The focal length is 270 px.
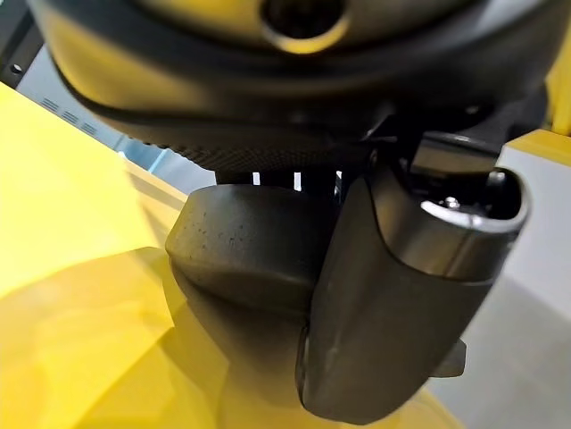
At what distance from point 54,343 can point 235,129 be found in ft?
0.241

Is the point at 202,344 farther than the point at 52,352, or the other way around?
the point at 202,344

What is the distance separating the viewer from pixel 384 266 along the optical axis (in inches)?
2.11

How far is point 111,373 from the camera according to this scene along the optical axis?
74 mm

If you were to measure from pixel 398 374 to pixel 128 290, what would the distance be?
100 mm

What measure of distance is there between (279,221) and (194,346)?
58 mm

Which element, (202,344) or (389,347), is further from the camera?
(202,344)

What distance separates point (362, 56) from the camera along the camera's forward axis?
0.047 m

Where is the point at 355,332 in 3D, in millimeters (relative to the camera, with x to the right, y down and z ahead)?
(13, 24, 62)

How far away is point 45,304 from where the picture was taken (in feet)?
0.258

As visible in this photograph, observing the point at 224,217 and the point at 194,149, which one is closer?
the point at 194,149

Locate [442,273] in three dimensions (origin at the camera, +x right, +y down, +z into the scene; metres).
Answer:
(0.026, 0.009, 0.050)

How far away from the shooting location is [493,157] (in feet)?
0.165

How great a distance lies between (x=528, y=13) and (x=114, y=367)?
0.120m

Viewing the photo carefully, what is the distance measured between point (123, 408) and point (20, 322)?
36mm

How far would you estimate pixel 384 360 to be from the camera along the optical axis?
0.063 meters

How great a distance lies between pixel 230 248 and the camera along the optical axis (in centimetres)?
9.7

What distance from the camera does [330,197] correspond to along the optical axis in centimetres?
9.7

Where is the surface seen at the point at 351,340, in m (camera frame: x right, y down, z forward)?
(0.012, 0.027, 0.063)

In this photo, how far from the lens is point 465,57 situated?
0.151 feet

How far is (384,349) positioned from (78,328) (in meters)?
0.086

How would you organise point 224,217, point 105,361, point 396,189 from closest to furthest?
point 396,189
point 105,361
point 224,217

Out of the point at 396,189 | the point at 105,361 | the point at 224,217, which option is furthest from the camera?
the point at 224,217
